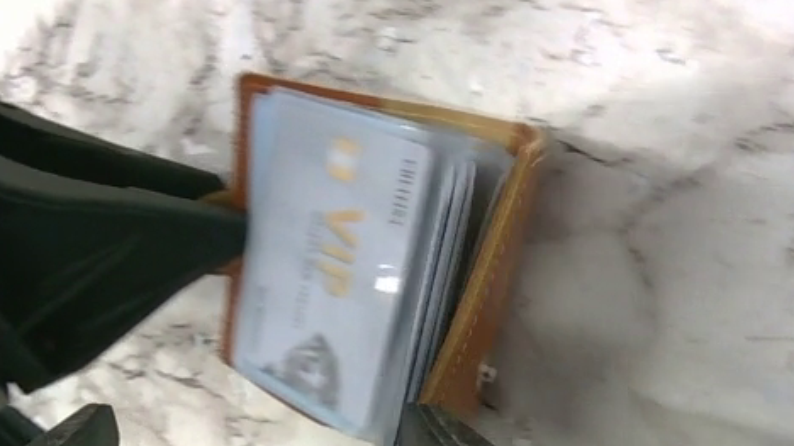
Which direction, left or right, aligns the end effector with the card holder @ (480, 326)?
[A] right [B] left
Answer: [A] right
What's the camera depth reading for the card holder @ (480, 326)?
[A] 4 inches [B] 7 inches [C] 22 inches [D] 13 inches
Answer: [B] 7 inches
